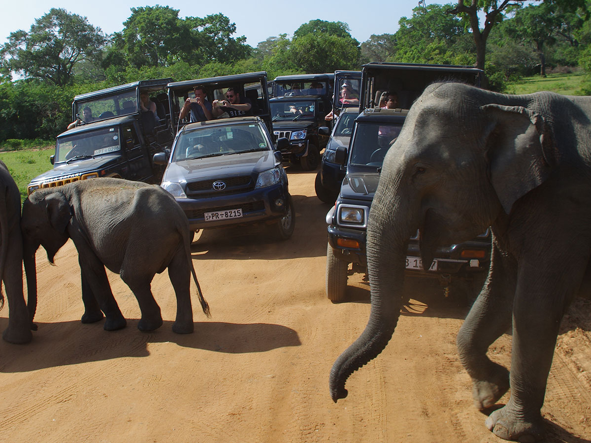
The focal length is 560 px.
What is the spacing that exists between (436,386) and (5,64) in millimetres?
61378

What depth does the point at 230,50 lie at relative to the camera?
57.6 meters

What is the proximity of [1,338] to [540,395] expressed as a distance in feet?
16.4

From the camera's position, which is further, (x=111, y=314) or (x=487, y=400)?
(x=111, y=314)

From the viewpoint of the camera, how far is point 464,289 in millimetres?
6440

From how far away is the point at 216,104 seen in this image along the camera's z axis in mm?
12437

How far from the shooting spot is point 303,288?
6.71 m

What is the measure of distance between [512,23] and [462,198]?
63.7 metres

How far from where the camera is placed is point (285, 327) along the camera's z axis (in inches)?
219

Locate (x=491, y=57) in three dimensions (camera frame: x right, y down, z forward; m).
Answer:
(17.06, -14.32, 49.92)

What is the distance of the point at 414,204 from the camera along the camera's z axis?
10.2ft

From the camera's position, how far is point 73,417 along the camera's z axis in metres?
4.08

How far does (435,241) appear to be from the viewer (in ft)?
10.6

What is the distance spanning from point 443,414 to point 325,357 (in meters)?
1.21

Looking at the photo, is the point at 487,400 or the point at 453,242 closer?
the point at 453,242

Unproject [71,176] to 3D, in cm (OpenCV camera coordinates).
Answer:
(-425, -85, 1047)

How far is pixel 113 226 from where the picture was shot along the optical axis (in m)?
5.31

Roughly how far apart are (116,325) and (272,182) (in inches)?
138

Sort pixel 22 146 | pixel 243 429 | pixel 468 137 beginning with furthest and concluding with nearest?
pixel 22 146, pixel 243 429, pixel 468 137

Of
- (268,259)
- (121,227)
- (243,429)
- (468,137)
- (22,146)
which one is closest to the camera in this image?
(468,137)

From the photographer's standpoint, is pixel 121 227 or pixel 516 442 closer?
pixel 516 442

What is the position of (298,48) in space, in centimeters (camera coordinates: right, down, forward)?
(18, -1321, 4309)

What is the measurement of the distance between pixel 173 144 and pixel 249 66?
36.6 metres
